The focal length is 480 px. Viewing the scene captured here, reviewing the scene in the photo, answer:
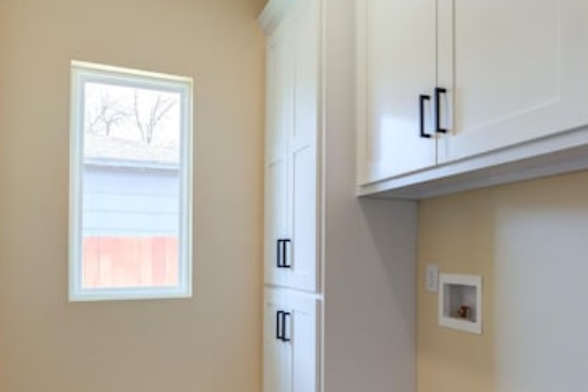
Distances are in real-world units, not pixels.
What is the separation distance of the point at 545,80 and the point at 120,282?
2.33 meters

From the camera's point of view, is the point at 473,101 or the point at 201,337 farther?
the point at 201,337

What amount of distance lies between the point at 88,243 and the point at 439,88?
6.67 feet

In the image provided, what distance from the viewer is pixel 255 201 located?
2.95 metres

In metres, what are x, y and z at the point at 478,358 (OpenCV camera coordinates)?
(0.75, 0.66, 1.82)

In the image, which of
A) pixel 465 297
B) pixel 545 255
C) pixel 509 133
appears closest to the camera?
pixel 509 133

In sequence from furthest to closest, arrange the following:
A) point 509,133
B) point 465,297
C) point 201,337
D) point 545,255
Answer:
point 201,337 → point 465,297 → point 545,255 → point 509,133

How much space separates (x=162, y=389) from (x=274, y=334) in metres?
0.71

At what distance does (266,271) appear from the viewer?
9.31 ft

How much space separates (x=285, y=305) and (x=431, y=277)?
0.79 meters

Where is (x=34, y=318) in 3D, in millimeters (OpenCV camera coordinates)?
(-1339, 642, 2474)

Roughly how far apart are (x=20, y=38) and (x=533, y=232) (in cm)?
263

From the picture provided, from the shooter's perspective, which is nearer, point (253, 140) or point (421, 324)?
point (421, 324)

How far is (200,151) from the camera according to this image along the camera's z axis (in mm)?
2884

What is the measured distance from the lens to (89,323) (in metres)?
2.56

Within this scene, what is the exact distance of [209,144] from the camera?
9.54ft

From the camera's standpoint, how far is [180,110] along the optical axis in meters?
2.95

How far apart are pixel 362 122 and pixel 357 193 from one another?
1.03 ft

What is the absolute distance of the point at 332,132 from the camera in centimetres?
216

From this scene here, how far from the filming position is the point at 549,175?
5.28ft

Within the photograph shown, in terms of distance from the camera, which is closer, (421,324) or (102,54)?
(421,324)

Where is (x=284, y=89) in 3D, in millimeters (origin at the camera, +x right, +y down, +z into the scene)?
(-47, -568, 2701)

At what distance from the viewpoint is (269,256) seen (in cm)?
279
